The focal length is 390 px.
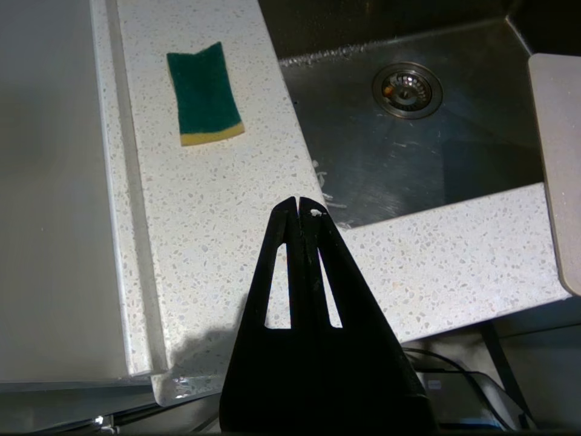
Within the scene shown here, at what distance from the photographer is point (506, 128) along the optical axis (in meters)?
0.647

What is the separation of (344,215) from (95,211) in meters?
0.368

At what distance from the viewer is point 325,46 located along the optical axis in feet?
2.245

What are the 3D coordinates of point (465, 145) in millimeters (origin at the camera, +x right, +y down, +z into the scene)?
(271, -113, 631)

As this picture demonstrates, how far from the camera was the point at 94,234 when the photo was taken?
0.259m

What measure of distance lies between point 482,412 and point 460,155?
0.624 m

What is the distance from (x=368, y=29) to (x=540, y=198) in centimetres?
44.6

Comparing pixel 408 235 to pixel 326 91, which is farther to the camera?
pixel 326 91

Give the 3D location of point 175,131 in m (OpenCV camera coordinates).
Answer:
(-0.110, -0.083, 0.370)

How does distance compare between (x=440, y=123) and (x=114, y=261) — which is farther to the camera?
(x=440, y=123)

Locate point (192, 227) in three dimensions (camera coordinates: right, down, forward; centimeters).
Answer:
(-8.5, 0.8, 33.6)

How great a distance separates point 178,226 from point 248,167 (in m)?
0.083

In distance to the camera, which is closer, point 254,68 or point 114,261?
point 114,261

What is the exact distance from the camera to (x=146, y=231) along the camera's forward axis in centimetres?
32.9

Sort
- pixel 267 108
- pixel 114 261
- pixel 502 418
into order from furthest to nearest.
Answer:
1. pixel 502 418
2. pixel 267 108
3. pixel 114 261

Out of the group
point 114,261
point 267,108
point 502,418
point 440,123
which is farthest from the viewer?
point 502,418

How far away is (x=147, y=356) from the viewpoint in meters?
0.268

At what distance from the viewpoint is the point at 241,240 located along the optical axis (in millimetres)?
334

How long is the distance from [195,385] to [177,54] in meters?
0.322

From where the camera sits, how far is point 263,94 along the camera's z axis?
0.390m

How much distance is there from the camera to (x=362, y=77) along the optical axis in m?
0.667

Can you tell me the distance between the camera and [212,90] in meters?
0.389

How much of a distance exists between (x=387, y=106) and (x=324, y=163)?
158 mm
